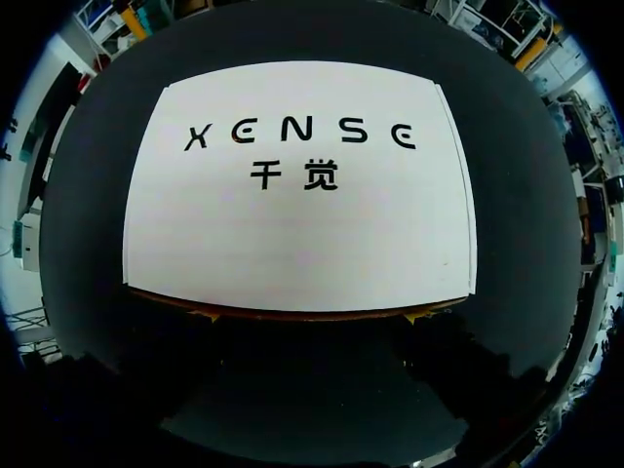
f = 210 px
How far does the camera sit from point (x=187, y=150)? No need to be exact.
8cm.

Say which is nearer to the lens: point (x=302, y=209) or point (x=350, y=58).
Point (x=302, y=209).

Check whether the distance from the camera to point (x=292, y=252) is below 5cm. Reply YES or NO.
NO.

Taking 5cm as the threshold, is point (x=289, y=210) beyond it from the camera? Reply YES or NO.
YES.

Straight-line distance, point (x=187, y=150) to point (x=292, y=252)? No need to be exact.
7cm.

